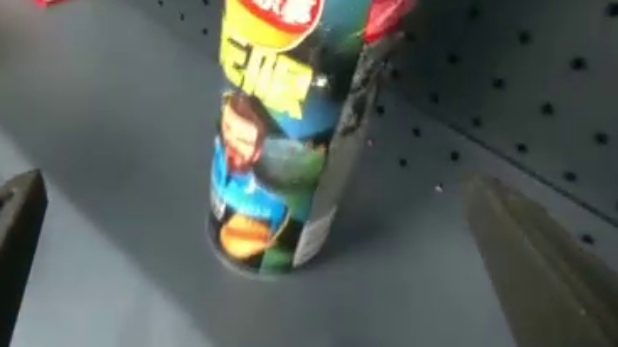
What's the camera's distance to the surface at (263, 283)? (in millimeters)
It's about 306 millimeters away.
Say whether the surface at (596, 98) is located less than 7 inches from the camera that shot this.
No
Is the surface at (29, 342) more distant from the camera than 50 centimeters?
No
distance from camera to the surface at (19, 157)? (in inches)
The depth is 13.2 inches.
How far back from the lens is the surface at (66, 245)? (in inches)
It's about 11.7 inches away.
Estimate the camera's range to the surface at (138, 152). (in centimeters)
The surface at (138, 152) sits about 35.4 centimeters away.
